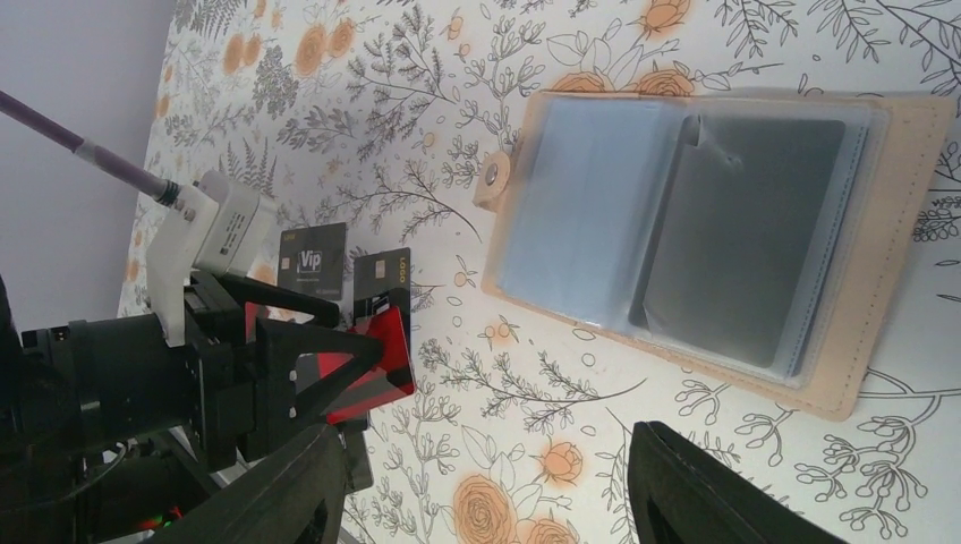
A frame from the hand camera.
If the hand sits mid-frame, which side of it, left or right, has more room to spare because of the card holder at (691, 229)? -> left
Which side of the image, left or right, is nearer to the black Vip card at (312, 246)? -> left
